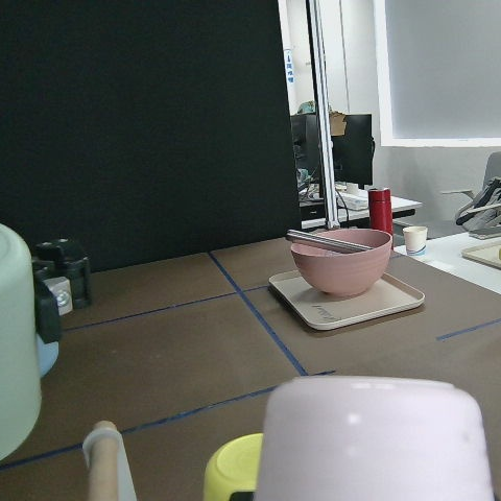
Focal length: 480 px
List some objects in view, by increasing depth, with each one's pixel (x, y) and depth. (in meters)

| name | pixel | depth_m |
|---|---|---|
| white plastic cup | [327, 437] | 0.112 |
| wooden handle | [103, 455] | 0.242 |
| yellow cup | [234, 467] | 0.250 |
| pink bowl | [338, 275] | 0.867 |
| beige tray | [389, 294] | 0.900 |
| metal chopsticks | [333, 244] | 0.928 |
| red thermos bottle | [379, 198] | 1.357 |
| white paper cup | [414, 236] | 1.452 |

